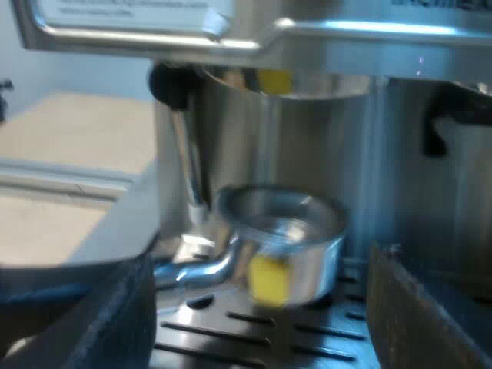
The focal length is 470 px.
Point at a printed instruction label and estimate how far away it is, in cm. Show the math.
Location: (127, 14)
Edges: (41, 15), (233, 15)
Span in pixels = 233 - 41 = 192 px
Real span ≈ 6.9 cm
Distance from the camera = focal length * real span / span in pixels = 470 * 6.9 / 192 = 16.9 cm
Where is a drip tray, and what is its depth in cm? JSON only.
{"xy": [219, 330], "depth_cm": 27.7}
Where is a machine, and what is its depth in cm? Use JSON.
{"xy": [352, 103], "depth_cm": 27.8}
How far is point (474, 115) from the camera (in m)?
0.256
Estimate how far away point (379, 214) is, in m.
0.311
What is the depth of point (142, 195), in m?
0.415
